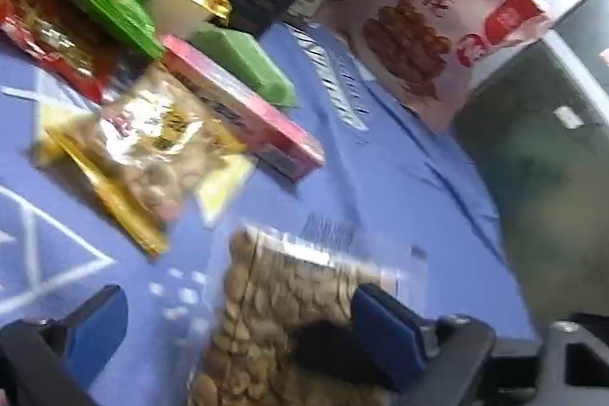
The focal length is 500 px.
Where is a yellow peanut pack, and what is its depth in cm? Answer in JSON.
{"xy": [154, 146], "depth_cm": 20.9}
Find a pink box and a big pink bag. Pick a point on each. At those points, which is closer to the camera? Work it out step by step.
Pink box: at (248, 113), depth ≈ 28.1 cm
Big pink bag: at (436, 19), depth ≈ 53.9 cm
Comparison: 28.1 < 53.9
Closer to the camera: pink box
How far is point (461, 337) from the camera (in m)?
0.088
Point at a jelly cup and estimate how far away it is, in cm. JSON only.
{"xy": [188, 2], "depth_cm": 26.5}
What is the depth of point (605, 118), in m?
0.587
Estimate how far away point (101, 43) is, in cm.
23.9
